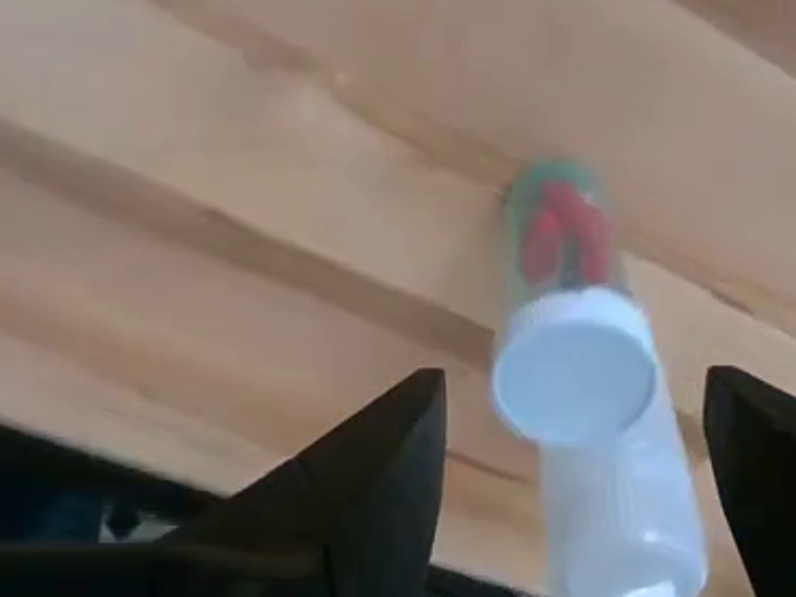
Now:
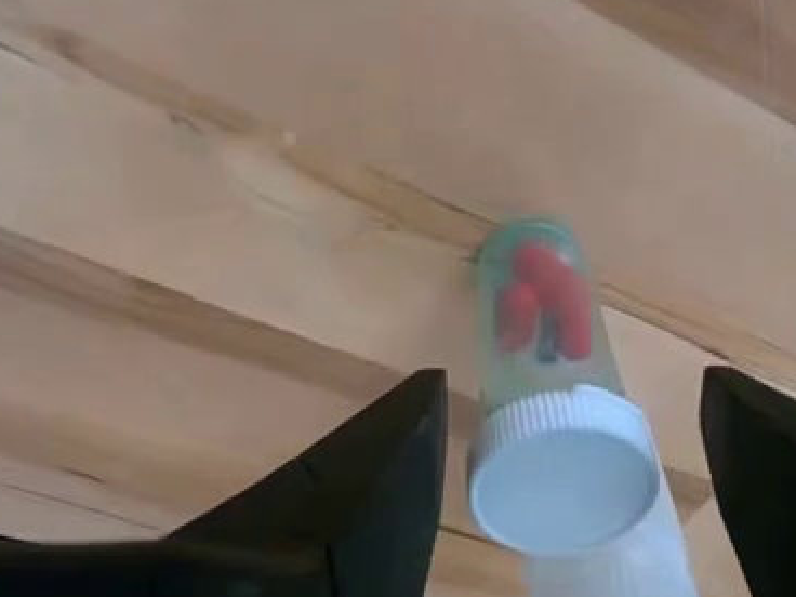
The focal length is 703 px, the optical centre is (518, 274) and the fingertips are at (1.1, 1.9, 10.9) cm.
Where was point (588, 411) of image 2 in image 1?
[599, 309]
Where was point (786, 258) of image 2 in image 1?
out of view
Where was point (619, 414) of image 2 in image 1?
[627, 315]
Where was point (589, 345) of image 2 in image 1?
[607, 273]
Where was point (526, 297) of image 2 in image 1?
[550, 222]
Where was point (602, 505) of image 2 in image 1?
[608, 394]
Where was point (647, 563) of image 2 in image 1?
[651, 473]
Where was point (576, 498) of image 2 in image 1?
[586, 386]
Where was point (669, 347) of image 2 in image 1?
[684, 293]
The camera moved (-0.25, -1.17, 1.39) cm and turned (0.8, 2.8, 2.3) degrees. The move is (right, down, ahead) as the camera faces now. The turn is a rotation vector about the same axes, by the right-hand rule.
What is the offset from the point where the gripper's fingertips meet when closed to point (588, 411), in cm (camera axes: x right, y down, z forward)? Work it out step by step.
Match in image 1: (599, 309)
Lens distortion: small
With the camera's turn undone = (599, 309) rotated by (-0.8, -2.8, -2.3) degrees = (566, 316)
Shift in y = 316 - 411 = -95 px
Pixels from centre = 316 - 274 = 42 px
Depth = (focal length · move down - pixels from centre · move ahead) / shift = (703 · (-1.17) - 42 · 1.39) / (-95) = (-822.51 - 58.38) / (-95) = -880.89 / (-95) = 9.3 cm
Right of the camera = (x - centre x) · depth / focal length = (588 - 518) · 9.3 / 703 = 0.9 cm
Down from the camera = (y - centre y) · depth / focal length = (411 - 274) · 9.3 / 703 = 1.8 cm
Offset = (right, down, depth) - fingertips = (0.9, 1.8, 9.3) - (1.1, 1.9, 10.9) = (-0.2, -0.1, -1.6) cm
If I closed now, would that point be between the fingertips? yes
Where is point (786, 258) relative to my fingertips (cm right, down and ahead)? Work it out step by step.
Match in image 1: out of view, so can't triangulate
Estimated depth ≈ 15.5 cm
Right of the camera = (x - centre x) · depth / focal length = (786 - 518) · 15.5 / 703 = 5.9 cm
Down from the camera = (y - centre y) · depth / focal length = (258 - 274) · 15.5 / 703 = -0.4 cm
Offset = (right, down, depth) - fingertips = (5.9, -0.4, 15.5) - (1.1, 1.9, 10.9) = (4.8, -2.3, 4.6) cm
If I closed now, would that point be between the fingertips? no
